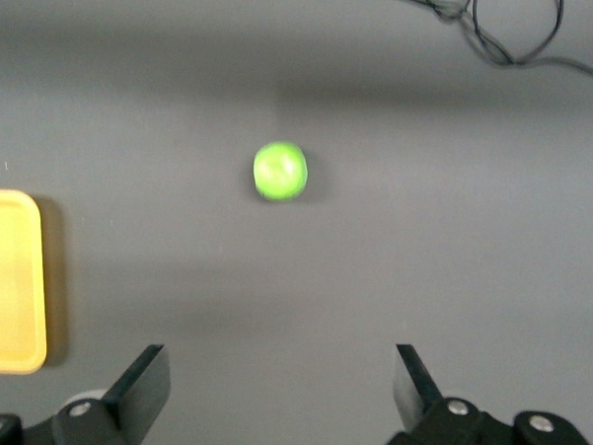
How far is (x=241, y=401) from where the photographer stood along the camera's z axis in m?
0.577

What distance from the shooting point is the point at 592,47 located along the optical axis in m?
0.510

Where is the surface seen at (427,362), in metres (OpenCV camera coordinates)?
(0.195, 0.208, 0.563)

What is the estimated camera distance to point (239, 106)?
1.735 ft

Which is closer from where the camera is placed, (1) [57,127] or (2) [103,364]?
(1) [57,127]

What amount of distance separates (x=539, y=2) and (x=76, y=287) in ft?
2.500

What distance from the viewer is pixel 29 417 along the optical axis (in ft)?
1.932

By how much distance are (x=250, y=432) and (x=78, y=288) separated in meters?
0.339

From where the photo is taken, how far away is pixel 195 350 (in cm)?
57.0

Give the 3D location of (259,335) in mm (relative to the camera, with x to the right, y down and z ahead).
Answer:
(-54, 168, 565)

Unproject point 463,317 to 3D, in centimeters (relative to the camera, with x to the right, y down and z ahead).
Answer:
(24.4, 13.9, 55.4)

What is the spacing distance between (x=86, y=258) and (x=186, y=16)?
1.219ft

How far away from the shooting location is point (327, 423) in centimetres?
57.8

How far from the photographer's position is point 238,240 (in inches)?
21.65

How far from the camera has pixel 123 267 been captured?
0.558m

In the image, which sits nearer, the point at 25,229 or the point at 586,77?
the point at 586,77

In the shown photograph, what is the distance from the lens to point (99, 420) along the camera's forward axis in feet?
0.330

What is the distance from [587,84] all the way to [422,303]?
0.376 m

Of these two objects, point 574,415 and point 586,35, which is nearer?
point 586,35

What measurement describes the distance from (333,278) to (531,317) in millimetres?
295

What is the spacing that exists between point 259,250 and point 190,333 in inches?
6.45
